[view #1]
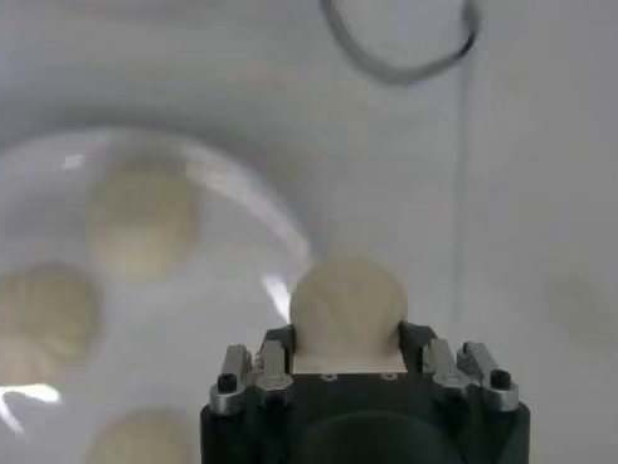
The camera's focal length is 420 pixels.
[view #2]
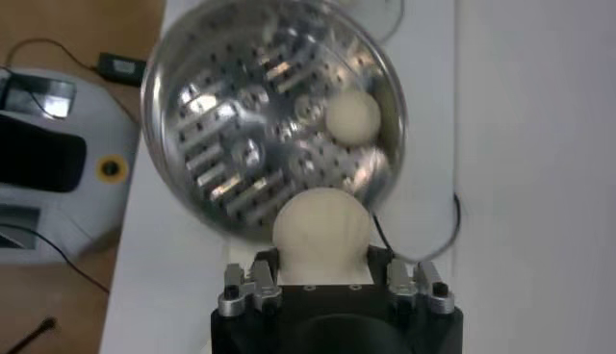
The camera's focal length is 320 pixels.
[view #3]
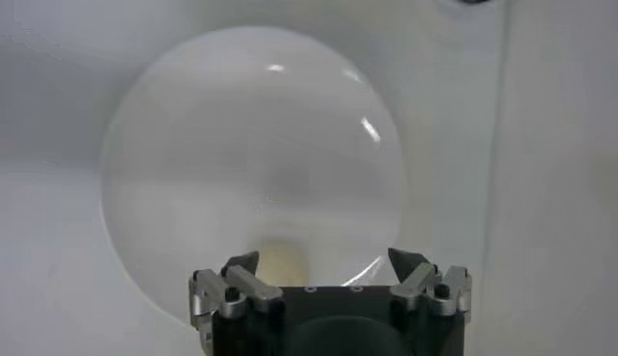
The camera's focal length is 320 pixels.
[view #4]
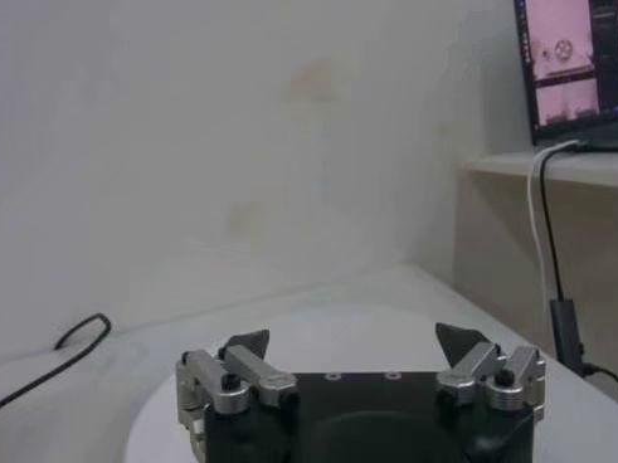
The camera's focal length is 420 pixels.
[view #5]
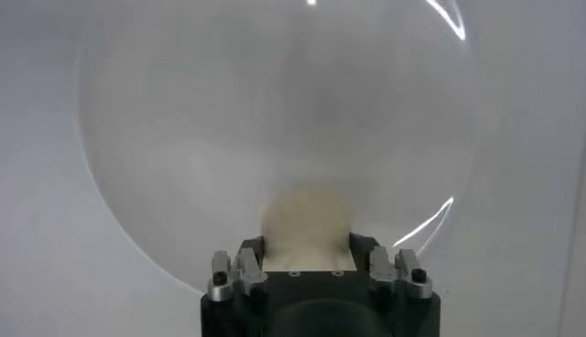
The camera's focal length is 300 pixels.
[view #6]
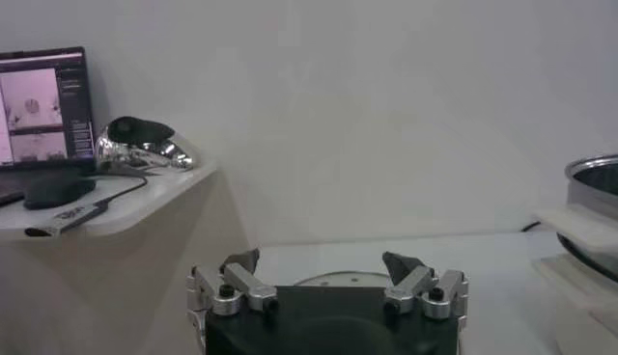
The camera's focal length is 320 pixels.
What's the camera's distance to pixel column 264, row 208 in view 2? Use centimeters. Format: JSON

{"result_cm": 40.0}

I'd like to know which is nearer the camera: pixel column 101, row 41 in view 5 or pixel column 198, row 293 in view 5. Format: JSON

{"result": "pixel column 101, row 41 in view 5"}

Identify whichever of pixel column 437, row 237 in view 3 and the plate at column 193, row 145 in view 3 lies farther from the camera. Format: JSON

{"result": "pixel column 437, row 237 in view 3"}

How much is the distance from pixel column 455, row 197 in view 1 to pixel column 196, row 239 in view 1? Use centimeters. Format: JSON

{"result_cm": 27.9}

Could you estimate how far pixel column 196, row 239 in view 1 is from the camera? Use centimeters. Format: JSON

{"result_cm": 35.4}

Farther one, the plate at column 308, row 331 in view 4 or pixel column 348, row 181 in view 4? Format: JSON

{"result": "pixel column 348, row 181 in view 4"}

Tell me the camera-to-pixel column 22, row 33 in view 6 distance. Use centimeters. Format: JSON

{"result_cm": 64.6}

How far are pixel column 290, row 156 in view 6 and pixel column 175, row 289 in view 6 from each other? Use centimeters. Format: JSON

{"result_cm": 43.9}

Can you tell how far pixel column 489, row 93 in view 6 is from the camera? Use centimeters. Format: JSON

{"result_cm": 61.5}

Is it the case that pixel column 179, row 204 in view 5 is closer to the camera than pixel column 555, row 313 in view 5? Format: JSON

{"result": true}

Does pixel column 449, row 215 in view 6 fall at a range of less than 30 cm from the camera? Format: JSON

{"result": false}

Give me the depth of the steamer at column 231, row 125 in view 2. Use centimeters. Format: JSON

{"result_cm": 40.3}

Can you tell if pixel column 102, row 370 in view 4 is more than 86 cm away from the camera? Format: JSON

{"result": false}

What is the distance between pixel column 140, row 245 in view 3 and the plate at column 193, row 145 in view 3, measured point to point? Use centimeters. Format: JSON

{"result_cm": 10.8}

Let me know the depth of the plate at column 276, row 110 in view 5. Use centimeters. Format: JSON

{"result_cm": 24.5}

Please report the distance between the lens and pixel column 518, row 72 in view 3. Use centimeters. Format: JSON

{"result_cm": 45.8}

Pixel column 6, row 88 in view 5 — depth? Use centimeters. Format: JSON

{"result_cm": 21.2}

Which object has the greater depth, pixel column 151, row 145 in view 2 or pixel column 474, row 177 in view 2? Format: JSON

{"result": "pixel column 474, row 177 in view 2"}

